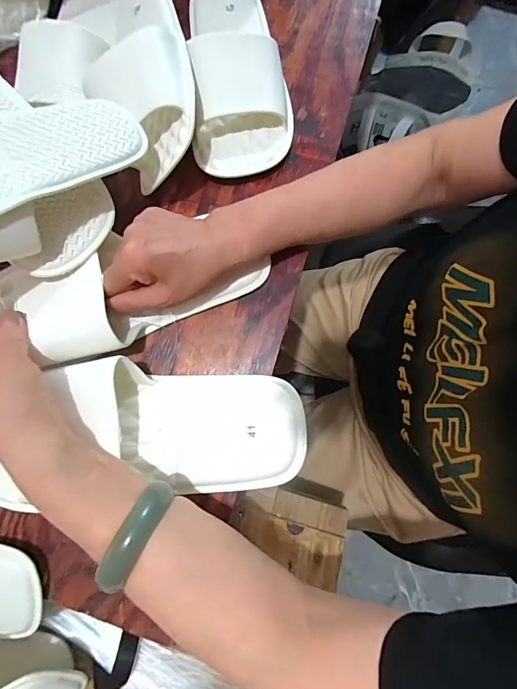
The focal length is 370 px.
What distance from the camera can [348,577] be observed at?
898mm

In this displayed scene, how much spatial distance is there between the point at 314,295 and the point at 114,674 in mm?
421

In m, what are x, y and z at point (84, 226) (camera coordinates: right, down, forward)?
(-0.145, -0.102, 0.310)

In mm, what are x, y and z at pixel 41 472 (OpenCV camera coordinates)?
(-130, 75, 240)

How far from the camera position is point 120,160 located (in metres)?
0.286

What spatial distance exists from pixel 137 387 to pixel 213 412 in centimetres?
7.0

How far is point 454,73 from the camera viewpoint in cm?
72.1

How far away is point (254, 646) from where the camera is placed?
23.1cm

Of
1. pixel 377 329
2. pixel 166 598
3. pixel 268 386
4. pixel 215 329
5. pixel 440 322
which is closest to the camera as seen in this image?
pixel 166 598

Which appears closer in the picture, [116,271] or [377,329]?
[116,271]

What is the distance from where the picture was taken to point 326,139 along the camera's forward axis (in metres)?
0.358

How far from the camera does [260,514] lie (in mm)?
371

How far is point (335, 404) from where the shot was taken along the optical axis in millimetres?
530

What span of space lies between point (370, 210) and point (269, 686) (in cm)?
32.4

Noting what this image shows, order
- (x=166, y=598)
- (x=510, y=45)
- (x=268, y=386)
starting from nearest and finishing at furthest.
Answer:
(x=166, y=598) < (x=268, y=386) < (x=510, y=45)

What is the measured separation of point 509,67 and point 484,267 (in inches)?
58.73

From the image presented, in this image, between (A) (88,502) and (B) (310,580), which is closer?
(A) (88,502)

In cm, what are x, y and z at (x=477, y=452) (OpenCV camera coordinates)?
(13.5, 6.4, 22.9)

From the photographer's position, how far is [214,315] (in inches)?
13.54

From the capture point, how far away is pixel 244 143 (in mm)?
352

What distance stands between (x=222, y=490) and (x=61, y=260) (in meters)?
0.228

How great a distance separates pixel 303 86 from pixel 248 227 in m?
0.198

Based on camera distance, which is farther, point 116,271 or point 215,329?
point 215,329
